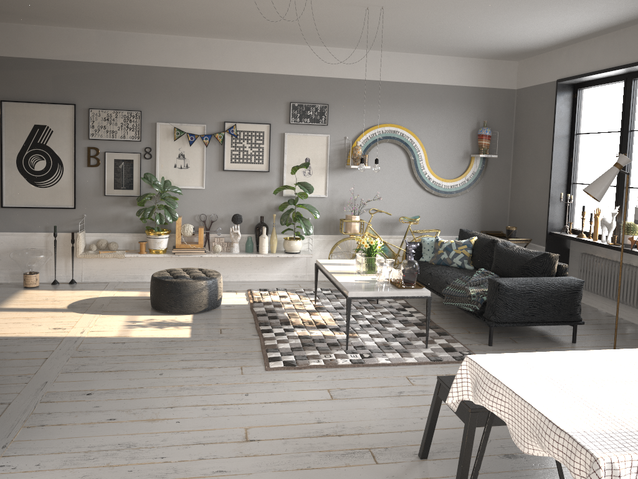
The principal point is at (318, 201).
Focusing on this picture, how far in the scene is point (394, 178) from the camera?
7312mm

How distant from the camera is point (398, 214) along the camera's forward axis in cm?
736

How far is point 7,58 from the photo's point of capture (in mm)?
6321

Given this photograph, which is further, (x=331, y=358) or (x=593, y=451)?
(x=331, y=358)

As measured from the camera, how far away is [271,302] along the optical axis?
591 cm

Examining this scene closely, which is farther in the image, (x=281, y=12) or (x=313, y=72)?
(x=313, y=72)

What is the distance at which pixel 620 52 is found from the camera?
561cm

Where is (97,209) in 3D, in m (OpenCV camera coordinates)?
(-2.67, 0.09, 6.64)

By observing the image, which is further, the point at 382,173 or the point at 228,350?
the point at 382,173

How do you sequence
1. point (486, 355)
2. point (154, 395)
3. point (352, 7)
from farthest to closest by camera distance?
1. point (352, 7)
2. point (154, 395)
3. point (486, 355)

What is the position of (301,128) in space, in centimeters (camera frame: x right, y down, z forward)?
(-23, -94, 702)

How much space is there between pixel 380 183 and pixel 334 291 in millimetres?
1627

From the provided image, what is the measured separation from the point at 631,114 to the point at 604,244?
138 centimetres

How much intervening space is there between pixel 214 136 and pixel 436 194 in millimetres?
3010

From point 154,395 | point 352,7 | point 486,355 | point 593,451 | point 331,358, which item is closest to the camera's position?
point 593,451

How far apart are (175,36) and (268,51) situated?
1127 mm

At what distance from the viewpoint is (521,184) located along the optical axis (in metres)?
7.37

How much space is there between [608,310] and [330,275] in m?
3.27

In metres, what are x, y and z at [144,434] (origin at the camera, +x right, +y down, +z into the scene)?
(-0.98, 1.31, 3.10)

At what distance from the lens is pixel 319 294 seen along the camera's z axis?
6.37 meters

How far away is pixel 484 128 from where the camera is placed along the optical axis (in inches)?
289

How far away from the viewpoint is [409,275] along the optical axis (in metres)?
4.68

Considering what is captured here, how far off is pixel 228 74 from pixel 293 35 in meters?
0.97
